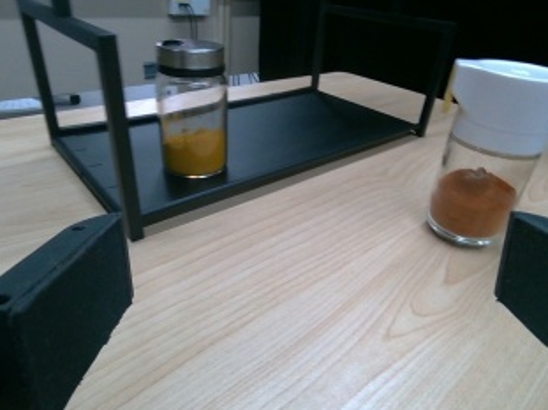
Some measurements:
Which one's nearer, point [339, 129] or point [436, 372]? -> Point [436, 372]
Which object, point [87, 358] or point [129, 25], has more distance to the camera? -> Point [129, 25]
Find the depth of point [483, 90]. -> Approx. 11.3 in
